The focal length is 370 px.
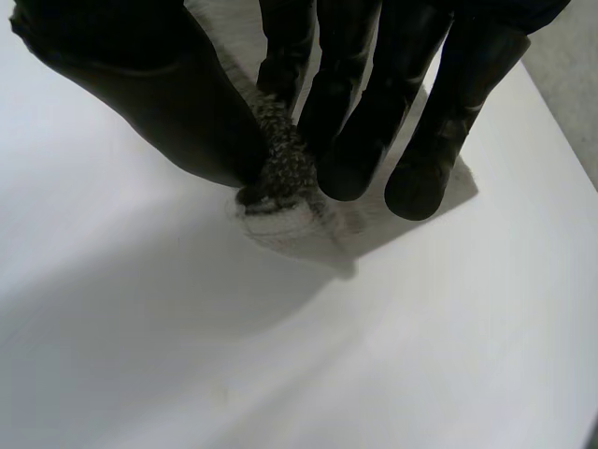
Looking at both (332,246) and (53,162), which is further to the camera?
(332,246)

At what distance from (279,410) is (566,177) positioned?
55.0 centimetres

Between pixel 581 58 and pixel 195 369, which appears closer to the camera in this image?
pixel 195 369

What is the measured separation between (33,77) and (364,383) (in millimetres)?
291

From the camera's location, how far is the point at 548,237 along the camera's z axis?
0.452 meters

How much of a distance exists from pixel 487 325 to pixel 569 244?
0.226 meters

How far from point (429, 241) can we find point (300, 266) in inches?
5.63

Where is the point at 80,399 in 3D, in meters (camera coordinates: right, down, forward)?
(-0.107, 0.089, 0.182)

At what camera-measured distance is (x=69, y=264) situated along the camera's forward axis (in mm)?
195

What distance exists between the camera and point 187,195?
23.4cm

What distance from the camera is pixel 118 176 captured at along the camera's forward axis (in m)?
0.218

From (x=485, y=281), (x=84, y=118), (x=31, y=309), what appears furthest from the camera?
(x=485, y=281)

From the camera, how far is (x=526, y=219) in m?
0.438

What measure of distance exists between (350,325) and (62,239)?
0.195 meters

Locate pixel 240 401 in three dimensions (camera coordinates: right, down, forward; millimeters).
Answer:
(-33, 107, 218)

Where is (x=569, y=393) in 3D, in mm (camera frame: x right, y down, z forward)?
(288, 181, 383)

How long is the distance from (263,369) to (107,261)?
11.3cm

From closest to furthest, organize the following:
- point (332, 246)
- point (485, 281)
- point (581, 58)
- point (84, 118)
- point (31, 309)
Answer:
point (31, 309)
point (84, 118)
point (332, 246)
point (485, 281)
point (581, 58)

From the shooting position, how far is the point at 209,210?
0.784ft

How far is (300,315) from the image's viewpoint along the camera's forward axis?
9.96 inches

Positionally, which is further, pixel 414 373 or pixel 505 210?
pixel 505 210

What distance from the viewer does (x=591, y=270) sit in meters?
0.484

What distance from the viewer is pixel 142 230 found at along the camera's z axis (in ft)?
0.711
